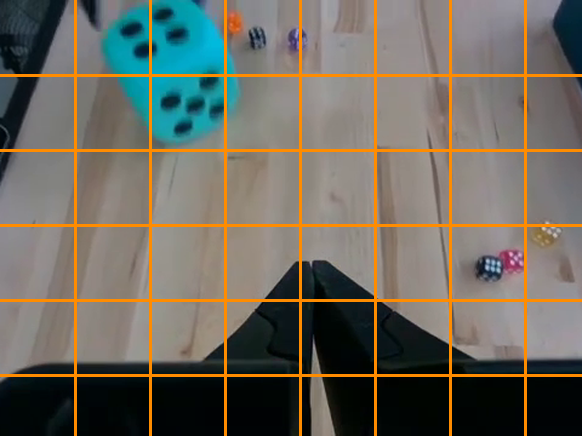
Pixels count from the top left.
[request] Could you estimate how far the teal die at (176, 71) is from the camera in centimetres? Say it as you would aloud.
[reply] Twenty-seven centimetres.
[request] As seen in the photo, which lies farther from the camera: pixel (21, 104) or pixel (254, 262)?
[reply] Pixel (21, 104).
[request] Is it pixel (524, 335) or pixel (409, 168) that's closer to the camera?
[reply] Pixel (524, 335).
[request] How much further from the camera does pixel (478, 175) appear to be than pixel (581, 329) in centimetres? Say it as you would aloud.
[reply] Five centimetres.
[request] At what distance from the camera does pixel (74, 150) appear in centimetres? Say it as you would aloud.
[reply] Thirty-four centimetres.
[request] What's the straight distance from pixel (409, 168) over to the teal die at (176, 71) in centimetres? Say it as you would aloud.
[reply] Nineteen centimetres.
